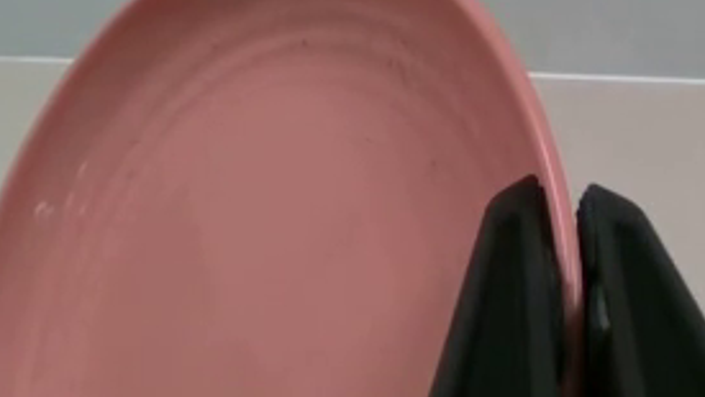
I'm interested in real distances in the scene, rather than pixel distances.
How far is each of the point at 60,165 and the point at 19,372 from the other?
48 millimetres

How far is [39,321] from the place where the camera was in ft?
0.686

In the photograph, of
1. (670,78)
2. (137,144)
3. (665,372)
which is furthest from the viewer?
(670,78)

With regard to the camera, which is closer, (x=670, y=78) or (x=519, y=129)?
(x=519, y=129)

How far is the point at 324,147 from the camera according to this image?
171 mm

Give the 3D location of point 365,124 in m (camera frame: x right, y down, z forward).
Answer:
(0.003, -0.014, 0.164)

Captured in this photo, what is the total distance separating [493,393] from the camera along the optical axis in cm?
8.7

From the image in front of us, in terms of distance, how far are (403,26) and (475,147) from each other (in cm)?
2.9

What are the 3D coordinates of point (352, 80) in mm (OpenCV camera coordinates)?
(1, -23, 167)

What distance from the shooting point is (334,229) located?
167 millimetres

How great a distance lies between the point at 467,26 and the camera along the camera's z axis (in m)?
0.134

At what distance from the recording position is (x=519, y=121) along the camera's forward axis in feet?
0.406

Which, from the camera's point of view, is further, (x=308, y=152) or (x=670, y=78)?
(x=670, y=78)

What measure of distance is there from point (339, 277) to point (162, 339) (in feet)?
0.166

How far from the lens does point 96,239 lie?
0.208 m

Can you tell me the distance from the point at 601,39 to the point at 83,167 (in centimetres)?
54.4

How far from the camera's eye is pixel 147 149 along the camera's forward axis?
20.2cm

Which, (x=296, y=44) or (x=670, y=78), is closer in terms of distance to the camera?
(x=296, y=44)

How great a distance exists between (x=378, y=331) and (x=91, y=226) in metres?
0.085

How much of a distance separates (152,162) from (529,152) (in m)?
0.106

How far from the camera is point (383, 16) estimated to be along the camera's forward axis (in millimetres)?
160

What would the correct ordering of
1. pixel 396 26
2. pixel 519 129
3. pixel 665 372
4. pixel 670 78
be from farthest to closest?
pixel 670 78, pixel 396 26, pixel 519 129, pixel 665 372

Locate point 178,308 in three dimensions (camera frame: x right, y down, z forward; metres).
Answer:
(-0.037, 0.024, 0.192)
